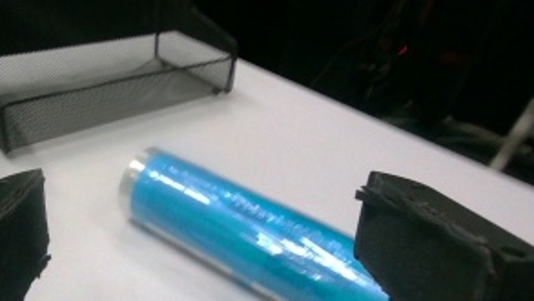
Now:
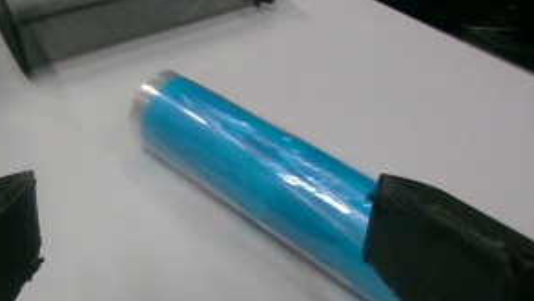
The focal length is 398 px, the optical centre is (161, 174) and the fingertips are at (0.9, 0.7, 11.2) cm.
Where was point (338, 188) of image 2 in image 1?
[327, 247]
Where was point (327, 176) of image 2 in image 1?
[315, 235]
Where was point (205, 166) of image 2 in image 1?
[197, 233]
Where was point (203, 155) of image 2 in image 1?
[195, 223]
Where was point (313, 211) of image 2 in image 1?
[306, 267]
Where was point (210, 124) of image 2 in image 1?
[200, 194]
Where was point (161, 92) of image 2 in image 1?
[148, 166]
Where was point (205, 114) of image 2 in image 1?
[193, 185]
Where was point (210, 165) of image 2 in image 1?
[203, 231]
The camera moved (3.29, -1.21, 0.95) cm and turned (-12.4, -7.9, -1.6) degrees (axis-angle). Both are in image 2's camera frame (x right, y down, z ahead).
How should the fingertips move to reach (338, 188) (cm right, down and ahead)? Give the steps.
Same point in image 1: (327, 247)
Lens distortion: small
With the camera's turn undone = (327, 247) rotated by (12.4, 7.9, 1.6) degrees = (391, 168)
Parallax in x = 391 − 338 = 53 px
Pixels from centre = 391 − 161 = 230 px
Depth = (focal length × move right − pixels from centre × move ahead) ÷ parallax = (398 × 3.29 − 230 × 0.95) ÷ 53 = (1309.42 − 218.5) ÷ 53 = 1090.92 ÷ 53 = 20.6 cm
Right of the camera = (x − centre x) × depth ÷ focal length = (338 − 161) × 20.6 ÷ 398 = 9.2 cm
Down from the camera = (y − centre y) × depth ÷ focal length = (188 − 174) × 20.6 ÷ 398 = 0.7 cm
From the fingertips = (right, down, depth) − fingertips = (9.2, 0.7, 20.6) − (0.9, 0.7, 11.2) = (8.3, 0.0, 9.4) cm
Between the fingers? no
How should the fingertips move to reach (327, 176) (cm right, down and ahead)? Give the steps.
Same point in image 1: (315, 235)
Lens distortion: small
With the camera's turn undone = (315, 235) rotated by (12.4, 7.9, 1.6) degrees = (379, 155)
Parallax in x = 379 − 327 = 52 px
Pixels from centre = 379 − 161 = 218 px
Depth = (focal length × move right − pixels from centre × move ahead) ÷ parallax = (398 × 3.29 − 218 × 0.95) ÷ 52 = (1309.42 − 207.1) ÷ 52 = 1102.32 ÷ 52 = 21.2 cm
Right of the camera = (x − centre x) × depth ÷ focal length = (327 − 161) × 21.2 ÷ 398 = 8.8 cm
Down from the camera = (y − centre y) × depth ÷ focal length = (176 − 174) × 21.2 ÷ 398 = 0.1 cm
From the fingertips = (right, down, depth) − fingertips = (8.8, 0.1, 21.2) − (0.9, 0.7, 11.2) = (7.9, -0.6, 10.0) cm
Between the fingers? no
